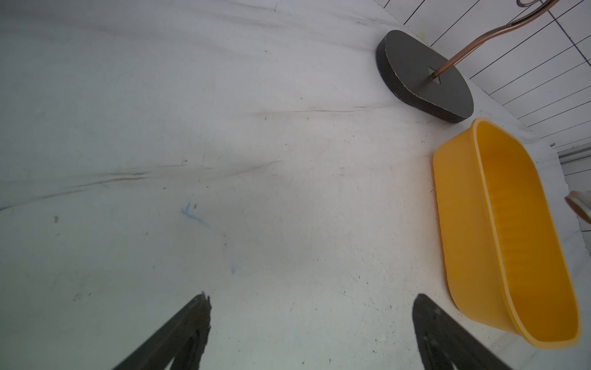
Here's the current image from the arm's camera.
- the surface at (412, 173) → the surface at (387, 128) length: 6.6 centimetres
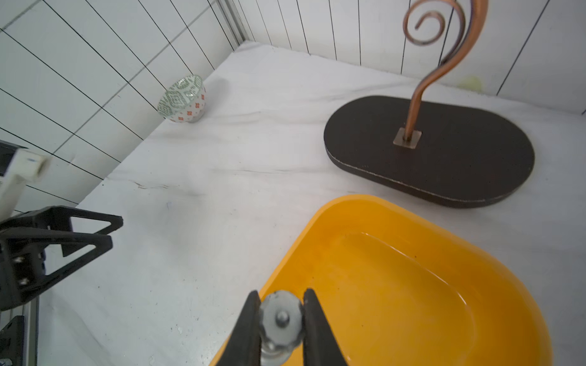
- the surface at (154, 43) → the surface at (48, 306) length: 54.4 centimetres
